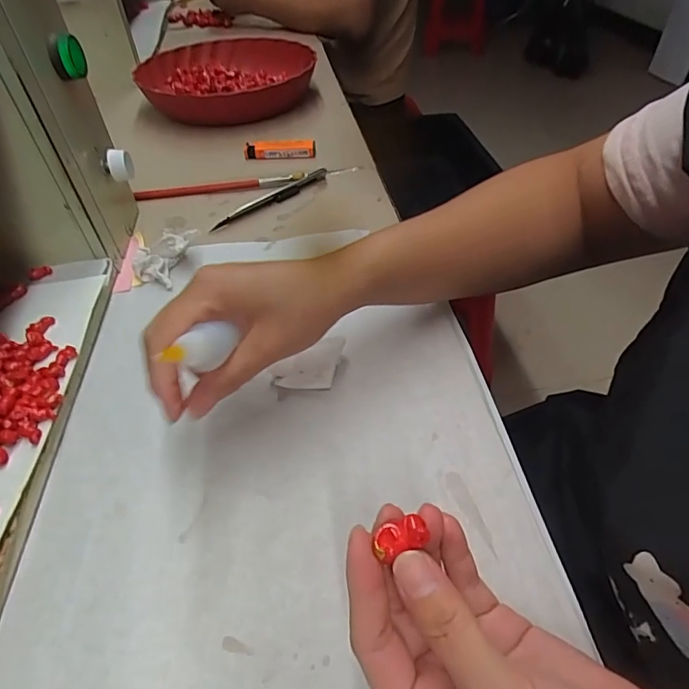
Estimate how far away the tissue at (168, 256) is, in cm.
39.3
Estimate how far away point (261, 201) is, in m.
0.461
